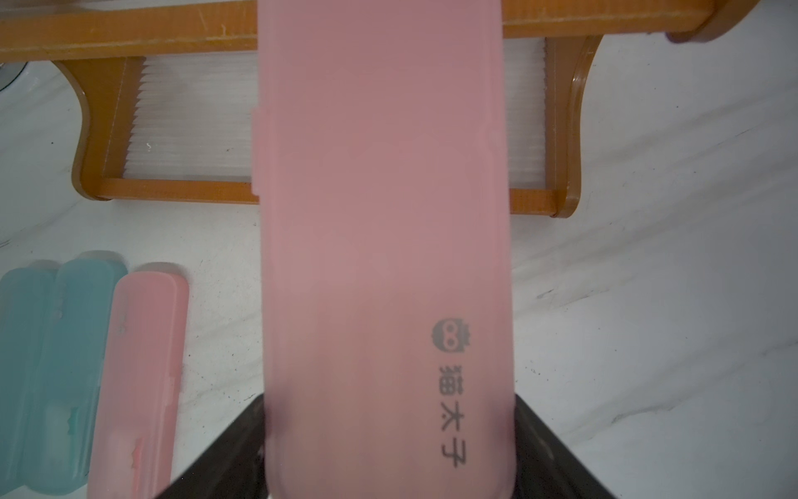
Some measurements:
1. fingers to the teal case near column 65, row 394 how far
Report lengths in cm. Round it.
approximately 39 centimeters
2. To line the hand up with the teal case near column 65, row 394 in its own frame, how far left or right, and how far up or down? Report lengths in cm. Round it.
33 centimeters left; 16 centimeters down
